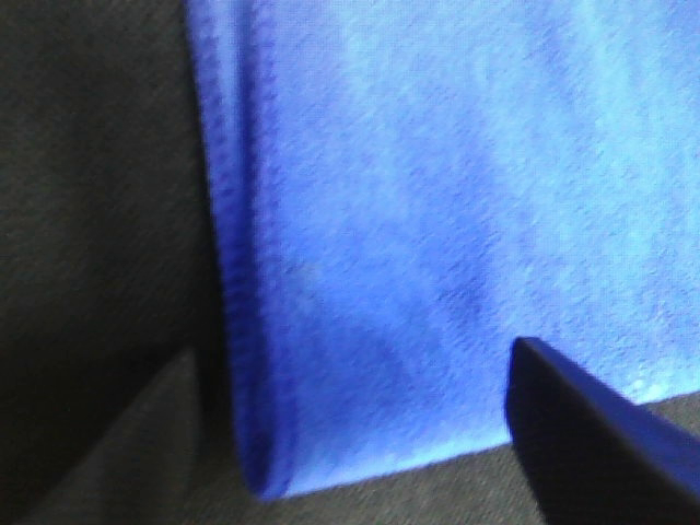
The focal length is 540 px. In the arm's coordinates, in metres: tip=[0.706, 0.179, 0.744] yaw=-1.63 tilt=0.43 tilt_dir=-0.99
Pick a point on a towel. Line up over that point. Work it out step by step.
Towel: pixel (448, 179)
Where the gripper would land: (336, 369)
Offset right in the image ≈ 0.033 m
Offset up in the image ≈ 0.045 m
Image right, in the arm's axes = (cos(yaw), sin(yaw)) = (cos(-1.63), sin(-1.63)) = (-0.059, -0.998)
Image up, in the arm's axes = (-sin(yaw), cos(yaw)) = (0.998, -0.059)
Move = offset right × image right + offset up × image up = 0.033 × (-0.059, -0.998) + 0.045 × (0.998, -0.059) = (0.043, -0.036) m
Target = tip + move = (0.706, 0.179) + (0.043, -0.036) = (0.749, 0.143) m
Length of the move = √(0.043² + (-0.036)²) = 0.056 m
Lined up to begin with (within 0.02 m)? 0.056 ≥ 0.02, so no
